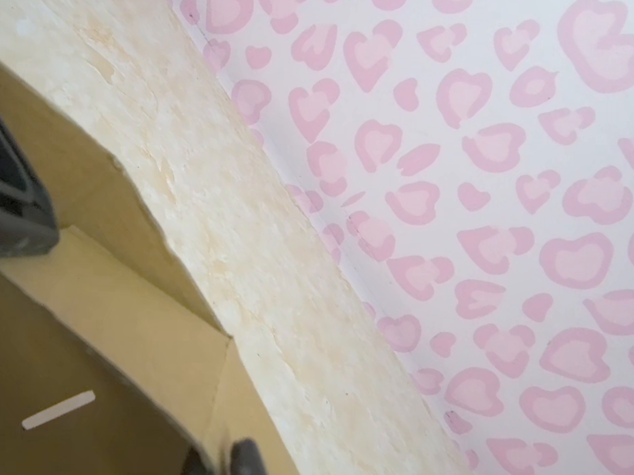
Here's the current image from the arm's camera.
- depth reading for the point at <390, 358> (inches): 26
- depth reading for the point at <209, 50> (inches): 25
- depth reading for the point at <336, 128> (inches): 25
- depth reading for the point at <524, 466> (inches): 29
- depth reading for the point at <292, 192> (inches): 25
